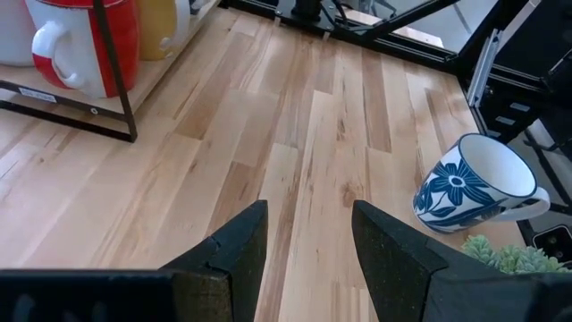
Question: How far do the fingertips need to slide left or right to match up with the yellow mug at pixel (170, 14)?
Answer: Left by 14.6 centimeters

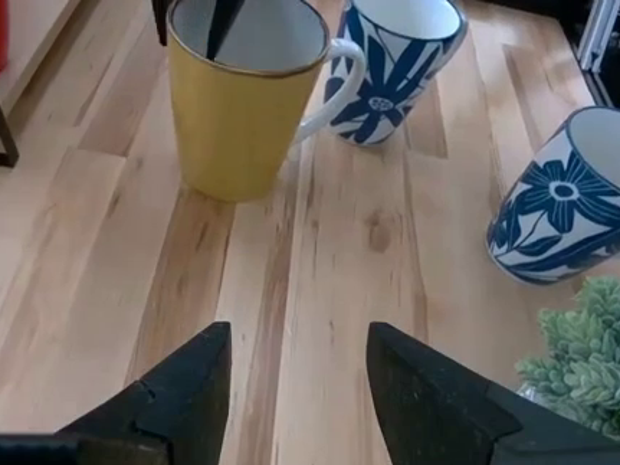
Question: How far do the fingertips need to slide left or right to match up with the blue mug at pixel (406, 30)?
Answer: Right by 9.3 centimeters

